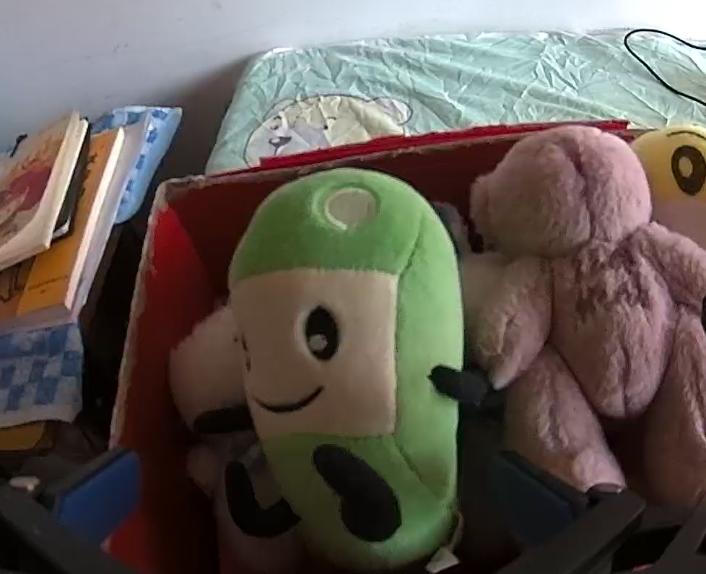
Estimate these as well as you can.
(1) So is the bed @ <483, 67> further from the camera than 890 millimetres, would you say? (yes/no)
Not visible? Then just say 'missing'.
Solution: No.
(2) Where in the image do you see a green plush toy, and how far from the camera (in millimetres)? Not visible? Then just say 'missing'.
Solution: <352, 364>, 139 millimetres
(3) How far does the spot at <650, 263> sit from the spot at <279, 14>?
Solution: 538 millimetres.
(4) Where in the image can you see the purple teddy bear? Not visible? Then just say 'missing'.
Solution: <612, 305>
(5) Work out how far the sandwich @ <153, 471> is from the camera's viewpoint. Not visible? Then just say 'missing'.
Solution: missing
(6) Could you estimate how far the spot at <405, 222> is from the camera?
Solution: 148 millimetres.
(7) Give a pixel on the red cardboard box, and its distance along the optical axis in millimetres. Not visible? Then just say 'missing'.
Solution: <151, 292>, 209 millimetres
